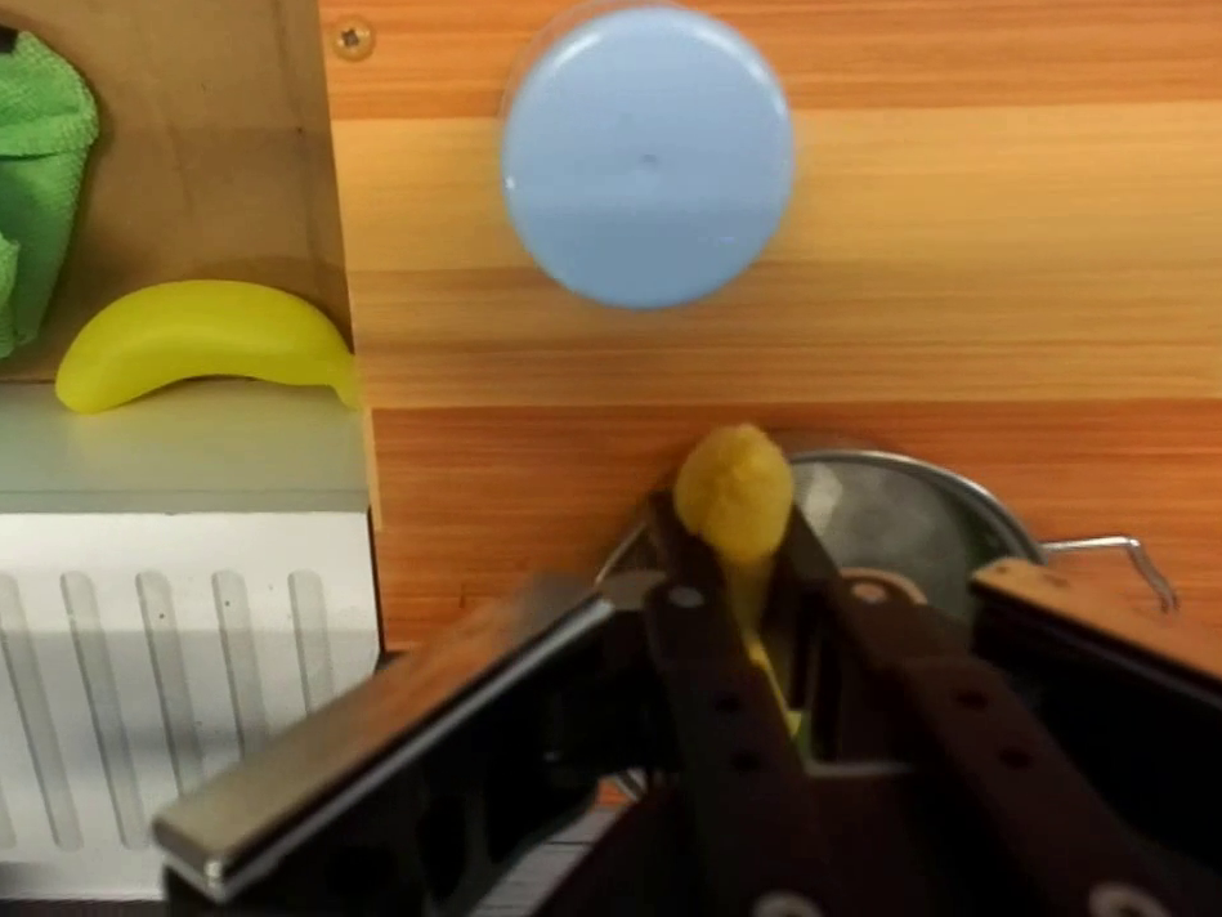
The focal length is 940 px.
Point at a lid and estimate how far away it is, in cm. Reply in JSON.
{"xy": [645, 148], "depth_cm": 12.1}
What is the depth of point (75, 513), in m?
0.220
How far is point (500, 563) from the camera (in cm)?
22.3
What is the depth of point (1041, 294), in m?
0.195
